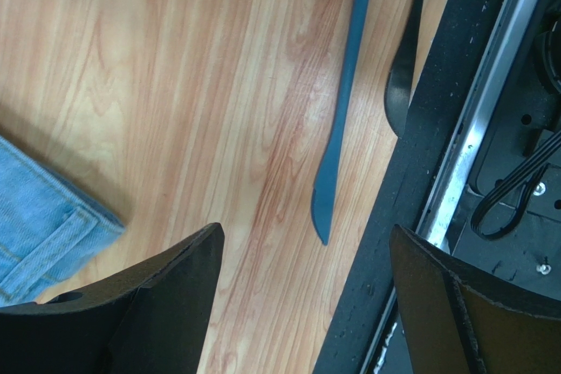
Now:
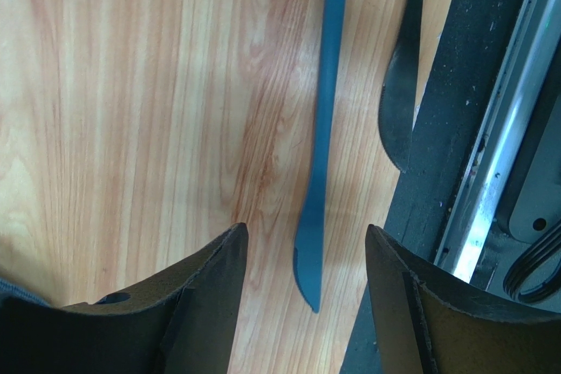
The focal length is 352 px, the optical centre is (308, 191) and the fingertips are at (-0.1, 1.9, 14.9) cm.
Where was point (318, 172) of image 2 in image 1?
[338, 127]
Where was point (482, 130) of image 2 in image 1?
[461, 117]
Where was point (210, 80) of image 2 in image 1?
[265, 56]
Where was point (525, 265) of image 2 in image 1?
[483, 207]
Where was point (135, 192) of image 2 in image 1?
[198, 136]
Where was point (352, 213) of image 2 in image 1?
[359, 168]
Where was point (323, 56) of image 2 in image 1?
[348, 47]
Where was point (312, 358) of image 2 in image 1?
[318, 285]
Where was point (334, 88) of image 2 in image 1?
[354, 70]
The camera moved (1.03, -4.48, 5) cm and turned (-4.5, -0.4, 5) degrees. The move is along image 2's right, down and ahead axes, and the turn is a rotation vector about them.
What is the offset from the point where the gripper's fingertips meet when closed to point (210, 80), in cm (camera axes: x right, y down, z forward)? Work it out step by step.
In image 1: (265, 56)
Lens distortion: small
Corrected for the turn = (265, 56) rotated by (4.5, 0.4, -5) degrees = (253, 28)
Disparity in y = 28 − 80 = -52 px
Pixels from centre = 28 − 191 = -163 px
Depth = (focal length × move down − pixels from centre × move ahead) ÷ disparity = (352 × (-4.48) − (-163) × 5) ÷ (-52) = (-1576.96 − (-815)) ÷ (-52) = -761.96 ÷ (-52) = 14.7 cm
Right of the camera = (x − centre x) × depth ÷ focal length = (210 − 308) × 14.7 ÷ 352 = -4.1 cm
Down from the camera = (y − centre y) × depth ÷ focal length = (80 − 191) × 14.7 ÷ 352 = -4.6 cm
From the fingertips = (right, down, depth) − fingertips = (-4.1, -4.6, 14.7) − (-0.1, 1.9, 14.9) = (-4.0, -6.5, -0.2) cm
Between the fingers? no
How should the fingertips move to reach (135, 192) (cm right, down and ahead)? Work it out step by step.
In image 1: (198, 136)
Lens distortion: small
Corrected for the turn = (198, 136) rotated by (4.5, 0.4, -5) degrees = (193, 117)
Disparity in y = 117 − 192 = -75 px
Pixels from centre = 117 − 191 = -74 px
Depth = (focal length × move down − pixels from centre × move ahead) ÷ disparity = (352 × (-4.48) − (-74) × 5) ÷ (-75) = (-1576.96 − (-370)) ÷ (-75) = -1206.96 ÷ (-75) = 16.1 cm
Right of the camera = (x − centre x) × depth ÷ focal length = (135 − 308) × 16.1 ÷ 352 = -7.9 cm
Down from the camera = (y − centre y) × depth ÷ focal length = (192 − 191) × 16.1 ÷ 352 = 0.0 cm
From the fingertips = (right, down, depth) − fingertips = (-7.9, 0.0, 16.1) − (-0.1, 1.9, 14.9) = (-7.8, -1.9, 1.2) cm
Between the fingers? no
